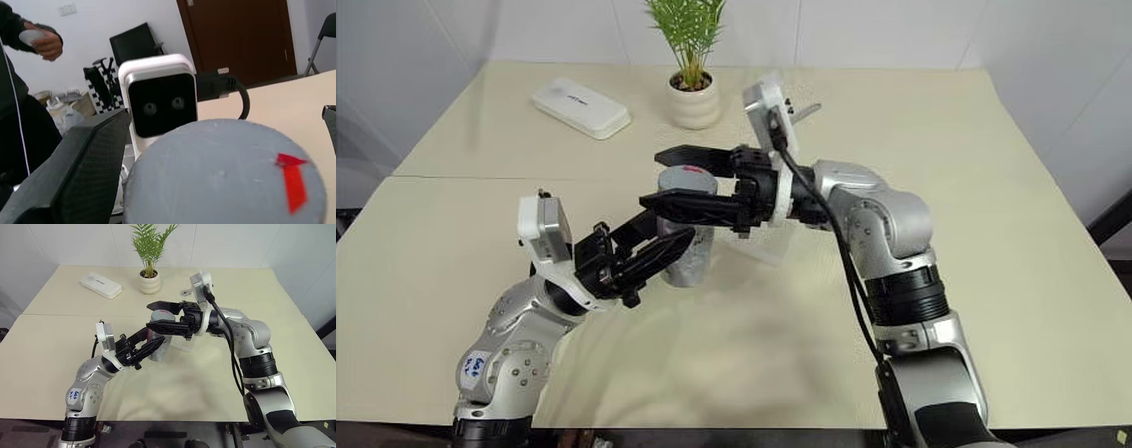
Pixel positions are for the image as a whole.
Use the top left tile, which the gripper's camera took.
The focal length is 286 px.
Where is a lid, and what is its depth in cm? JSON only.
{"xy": [221, 191], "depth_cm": 6.6}
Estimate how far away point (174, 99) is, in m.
0.17
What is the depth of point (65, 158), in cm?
6.5
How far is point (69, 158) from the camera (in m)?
0.06
